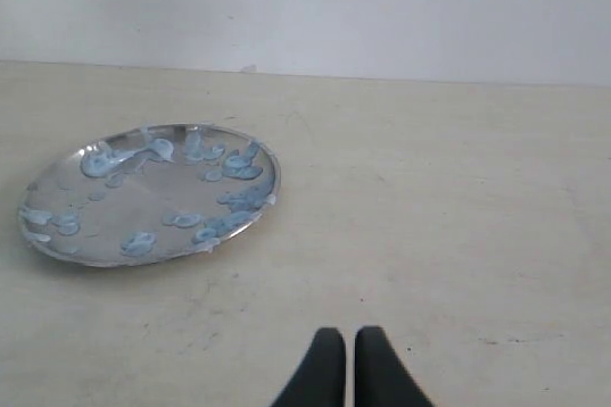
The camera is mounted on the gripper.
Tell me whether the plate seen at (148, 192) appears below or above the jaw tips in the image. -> In the image, the plate seen at (148, 192) is above the jaw tips.
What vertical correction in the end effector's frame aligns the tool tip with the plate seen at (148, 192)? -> Move the gripper 7.4 cm down.
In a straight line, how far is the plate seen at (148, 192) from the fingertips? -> I estimate 39.4 cm.
